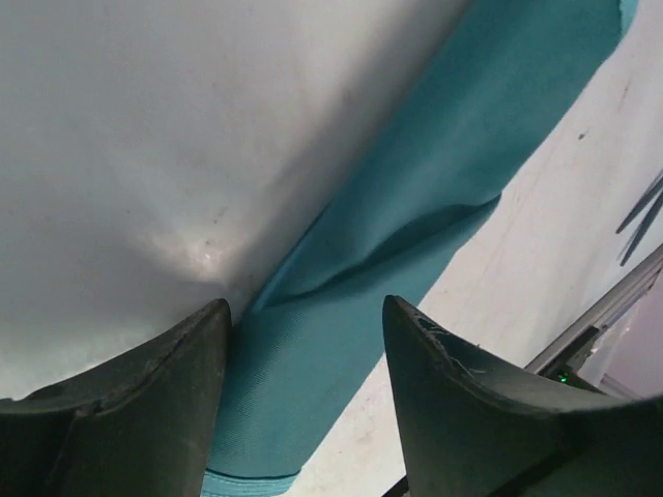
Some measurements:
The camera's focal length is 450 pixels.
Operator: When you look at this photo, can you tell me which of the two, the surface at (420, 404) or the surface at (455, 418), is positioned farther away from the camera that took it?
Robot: the surface at (420, 404)
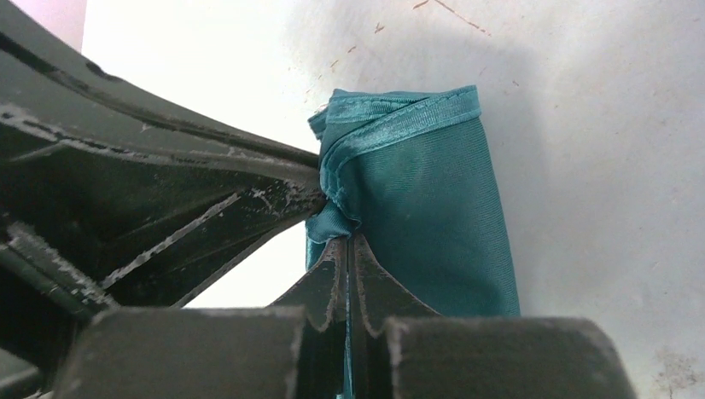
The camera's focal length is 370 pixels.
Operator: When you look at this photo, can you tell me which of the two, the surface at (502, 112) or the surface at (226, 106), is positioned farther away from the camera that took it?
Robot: the surface at (226, 106)
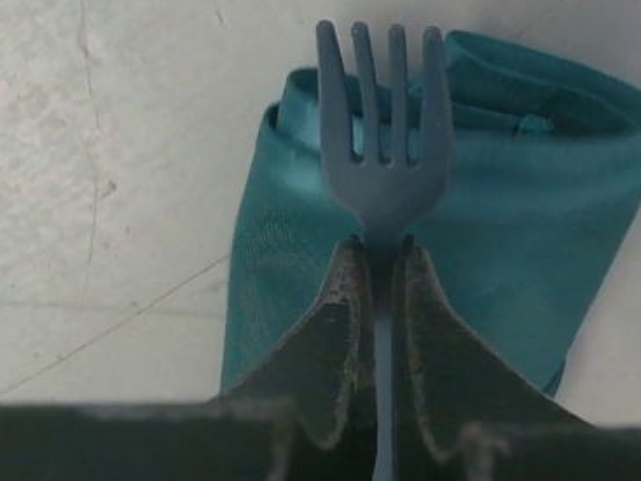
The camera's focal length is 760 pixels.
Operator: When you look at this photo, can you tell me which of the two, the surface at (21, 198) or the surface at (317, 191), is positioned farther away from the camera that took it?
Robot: the surface at (21, 198)
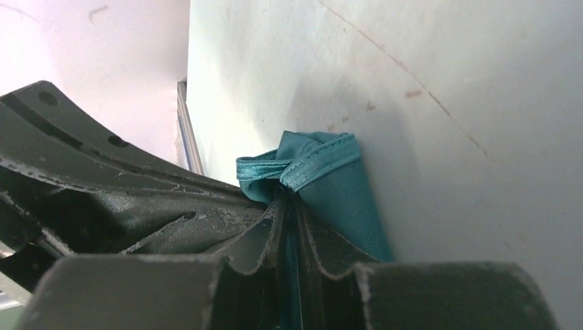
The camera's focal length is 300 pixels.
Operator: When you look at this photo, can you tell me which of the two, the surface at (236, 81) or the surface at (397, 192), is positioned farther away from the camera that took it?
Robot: the surface at (236, 81)
